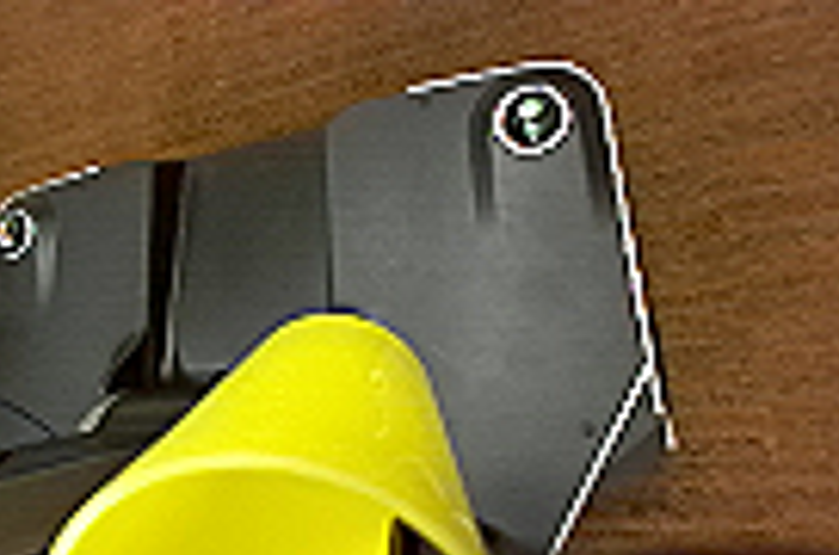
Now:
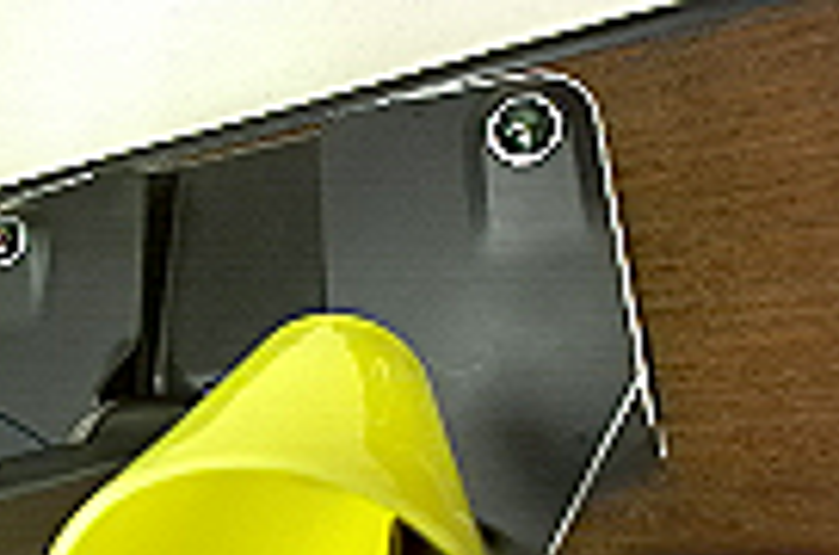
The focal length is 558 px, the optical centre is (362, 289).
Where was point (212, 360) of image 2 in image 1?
[219, 352]
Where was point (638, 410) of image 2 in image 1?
[644, 403]
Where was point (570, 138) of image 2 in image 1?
[577, 126]
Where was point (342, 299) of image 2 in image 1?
[348, 293]
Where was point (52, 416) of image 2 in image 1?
[59, 405]
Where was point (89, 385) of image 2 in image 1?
[96, 377]
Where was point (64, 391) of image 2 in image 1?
[72, 384]
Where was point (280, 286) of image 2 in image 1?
[285, 279]
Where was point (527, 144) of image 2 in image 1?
[533, 133]
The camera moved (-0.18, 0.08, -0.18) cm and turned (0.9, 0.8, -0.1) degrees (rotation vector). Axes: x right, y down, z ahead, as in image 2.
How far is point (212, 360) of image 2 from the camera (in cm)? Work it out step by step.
Match in image 1: (219, 352)
Lens distortion: small
Corrected for the turn = (219, 352) rotated by (-0.9, -0.8, 0.1) degrees = (210, 361)
Disparity in x = 210 - 212 = -2 px, too small to triangulate
Estimated depth: about 52.6 cm
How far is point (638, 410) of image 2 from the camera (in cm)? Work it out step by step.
Match in image 1: (644, 403)
Lens distortion: small
Corrected for the turn = (644, 403) rotated by (-0.9, -0.8, 0.1) degrees = (635, 412)
Disparity in x = 635 - 638 = -3 px, too small to triangulate
Estimated depth: about 37.6 cm
